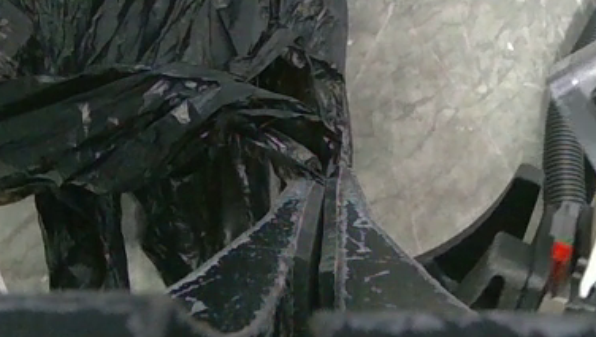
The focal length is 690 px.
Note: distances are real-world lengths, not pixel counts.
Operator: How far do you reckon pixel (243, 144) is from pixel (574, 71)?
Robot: About 105 mm.
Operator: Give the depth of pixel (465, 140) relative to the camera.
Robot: About 416 mm.
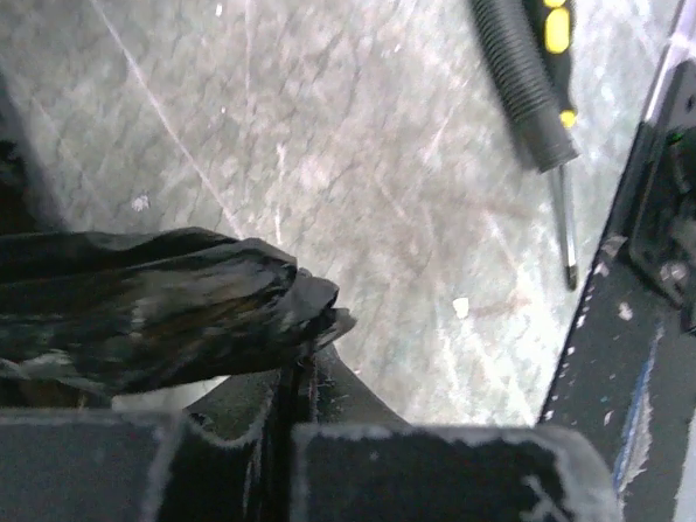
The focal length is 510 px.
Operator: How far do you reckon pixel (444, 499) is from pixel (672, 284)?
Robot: About 367 mm.
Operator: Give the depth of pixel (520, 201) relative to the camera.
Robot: About 294 mm.
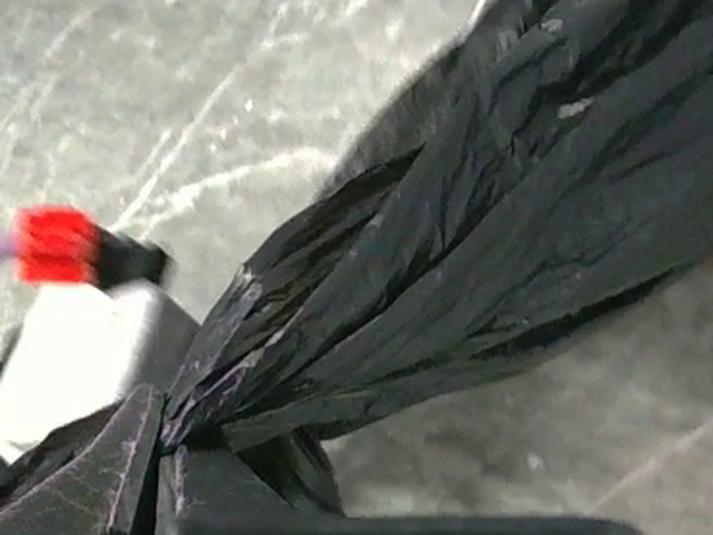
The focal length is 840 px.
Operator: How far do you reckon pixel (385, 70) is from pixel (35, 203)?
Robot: About 241 mm.
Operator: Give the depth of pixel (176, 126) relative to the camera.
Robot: About 482 mm.
